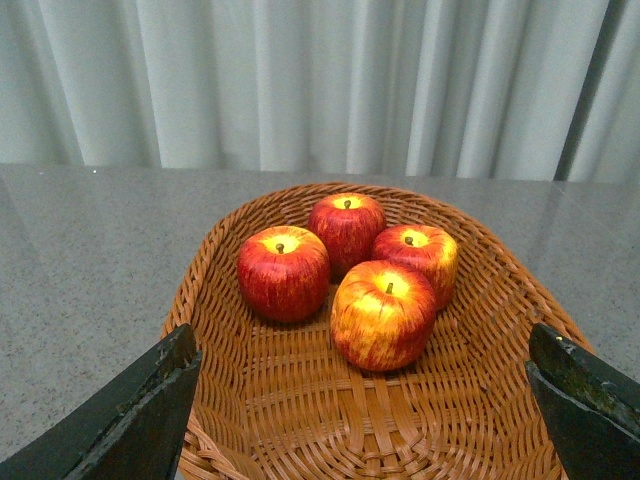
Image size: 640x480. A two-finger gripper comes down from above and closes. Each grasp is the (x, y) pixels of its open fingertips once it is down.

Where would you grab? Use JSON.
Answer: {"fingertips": [[321, 307], [446, 326]]}

